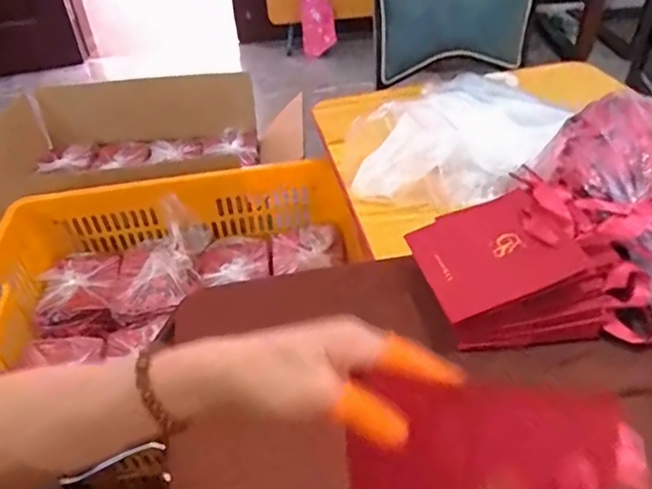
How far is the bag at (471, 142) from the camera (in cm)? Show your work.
Edge pixels: (352, 194), (554, 105)
Physical span ≈ 34.9 cm
Span in pixels = √((554 - 352)² + (194 - 105)²) = 221 px
Focal length ≈ 530 px
Distance = focal length × physical span / span in pixels = 530 × 34.9 / 221 = 83.7 cm
